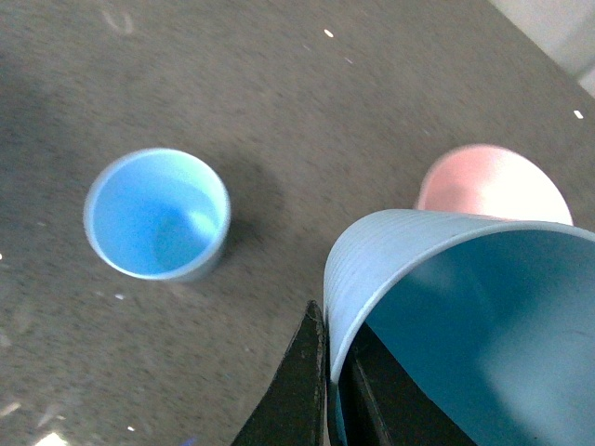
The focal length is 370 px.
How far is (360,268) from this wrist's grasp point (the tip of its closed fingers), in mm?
17

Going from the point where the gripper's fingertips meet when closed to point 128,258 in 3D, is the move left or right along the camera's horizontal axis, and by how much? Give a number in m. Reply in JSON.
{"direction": "left", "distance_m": 0.111}

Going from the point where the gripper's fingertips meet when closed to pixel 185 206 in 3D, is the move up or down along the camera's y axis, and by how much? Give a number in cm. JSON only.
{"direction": "up", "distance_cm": 3.8}

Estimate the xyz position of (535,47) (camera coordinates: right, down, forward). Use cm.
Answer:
(26.4, -20.0, 40.8)

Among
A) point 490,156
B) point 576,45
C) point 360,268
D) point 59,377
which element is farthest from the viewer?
point 576,45

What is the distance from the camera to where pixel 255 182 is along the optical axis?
0.308 metres

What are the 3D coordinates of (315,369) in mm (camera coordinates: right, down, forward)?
(3, 28, 72)

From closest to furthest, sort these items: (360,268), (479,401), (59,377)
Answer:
(360,268), (479,401), (59,377)

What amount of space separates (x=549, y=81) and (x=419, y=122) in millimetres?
171

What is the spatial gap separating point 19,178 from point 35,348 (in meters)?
0.129

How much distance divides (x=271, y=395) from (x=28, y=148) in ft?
1.041

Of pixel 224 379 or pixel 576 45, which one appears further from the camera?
pixel 576 45

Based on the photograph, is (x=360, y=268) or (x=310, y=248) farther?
(x=310, y=248)

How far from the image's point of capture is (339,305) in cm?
8.7

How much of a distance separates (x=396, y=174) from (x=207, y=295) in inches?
7.54

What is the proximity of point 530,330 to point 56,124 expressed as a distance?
0.346 metres

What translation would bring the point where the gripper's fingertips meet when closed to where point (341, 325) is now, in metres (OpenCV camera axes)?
(0.001, -0.002, -0.022)

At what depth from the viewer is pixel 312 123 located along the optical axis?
0.334 m

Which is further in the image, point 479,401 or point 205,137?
point 205,137

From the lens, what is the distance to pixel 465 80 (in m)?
0.377

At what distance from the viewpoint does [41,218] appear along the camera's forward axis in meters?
0.273

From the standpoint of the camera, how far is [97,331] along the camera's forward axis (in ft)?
0.839

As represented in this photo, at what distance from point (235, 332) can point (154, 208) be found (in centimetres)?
10.6

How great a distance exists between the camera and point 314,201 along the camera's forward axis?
0.311 meters

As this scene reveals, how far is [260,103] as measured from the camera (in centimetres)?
33.2

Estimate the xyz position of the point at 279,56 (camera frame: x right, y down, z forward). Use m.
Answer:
(-0.017, -0.163, 0.352)

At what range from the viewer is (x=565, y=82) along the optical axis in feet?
1.305
